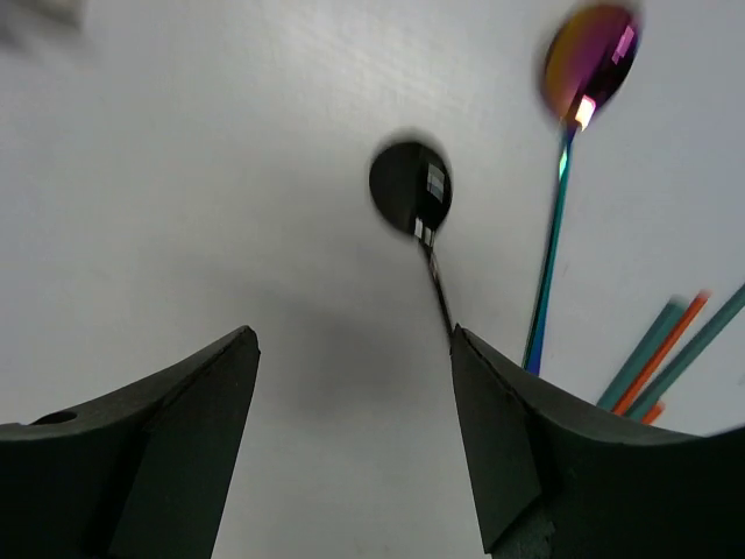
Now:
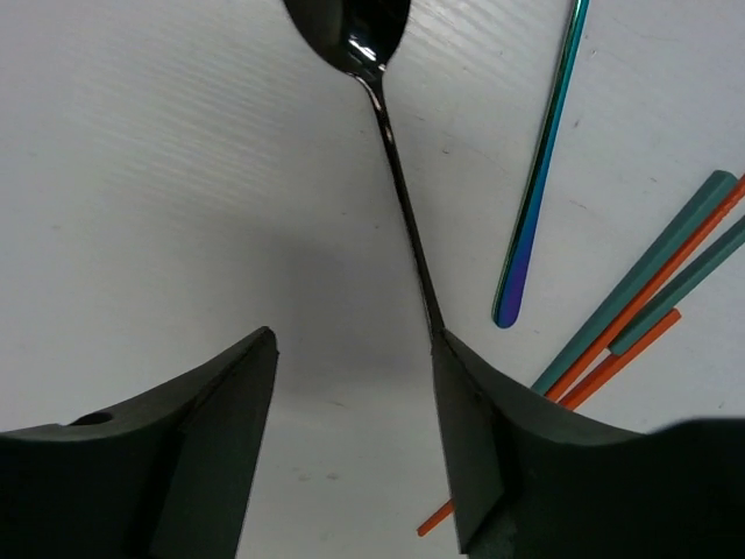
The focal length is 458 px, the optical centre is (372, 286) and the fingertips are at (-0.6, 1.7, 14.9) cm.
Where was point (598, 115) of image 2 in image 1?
[580, 263]
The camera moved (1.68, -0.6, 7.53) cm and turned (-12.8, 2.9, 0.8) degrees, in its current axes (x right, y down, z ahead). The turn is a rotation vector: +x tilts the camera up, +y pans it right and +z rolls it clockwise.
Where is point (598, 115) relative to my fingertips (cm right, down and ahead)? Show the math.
In image 1: (580, 263)
Lens distortion: small
Without the rotation = (580, 263) rotated by (12.8, -2.9, -0.8) degrees = (559, 156)
Parallax in y = 156 − 115 = 41 px
Pixels from centre = 156 − 286 = -130 px
Depth = (focal length × move down − pixels from centre × move ahead) ÷ parallax = (458 × (-0.6) − (-130) × 7.53) ÷ 41 = (-274.8 − (-978.9)) ÷ 41 = 704.1 ÷ 41 = 17.2 cm
Right of the camera = (x − centre x) × depth ÷ focal length = (598 − 372) × 17.2 ÷ 458 = 8.5 cm
Down from the camera = (y − centre y) × depth ÷ focal length = (115 − 286) × 17.2 ÷ 458 = -6.4 cm
From the fingertips = (right, down, depth) − fingertips = (8.5, -6.4, 17.2) − (-0.6, 1.7, 14.9) = (9.1, -8.1, 2.3) cm
Between the fingers? no
